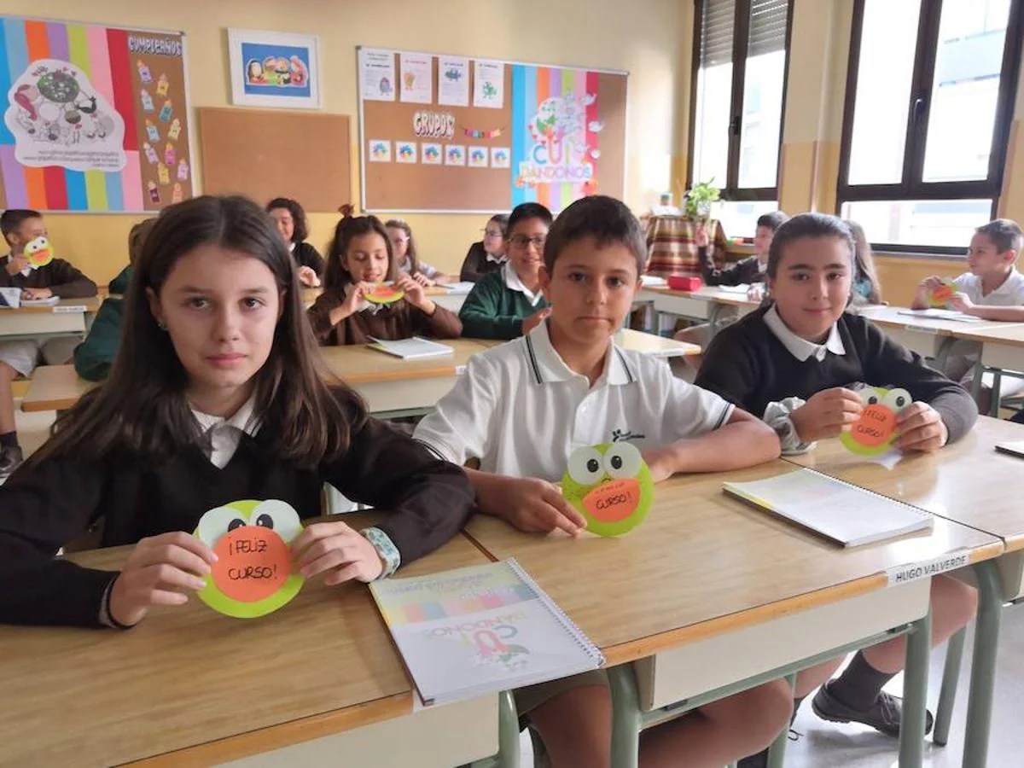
Which one is deeper in the image, the school uniform shirt at pixel 561,409 or the green paper frog craft at pixel 250,557? school uniform shirt
What's the as-the-crow-flies distance from the school uniform shirt at pixel 561,409 to the spiral notebook at pixel 480,631? (Unit: feet) Roughly is fine. Just the number. 2
If you measured from the camera, would the spiral notebook at pixel 480,631 or the black shoe at pixel 869,716 be closer? spiral notebook
